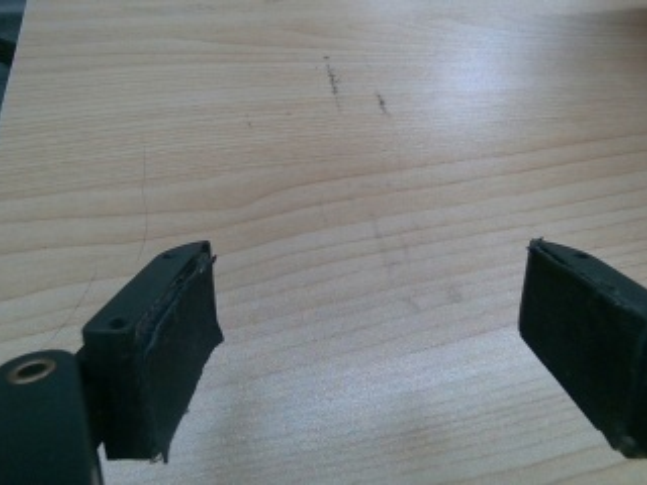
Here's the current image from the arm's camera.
From the viewpoint of this photo, the spot at pixel x=215, y=401 is 13 cm away.
From the viewpoint of this photo, the spot at pixel x=488, y=91 is 22 cm away.
From the viewpoint of this photo, the spot at pixel x=389, y=195 is 18 cm away.
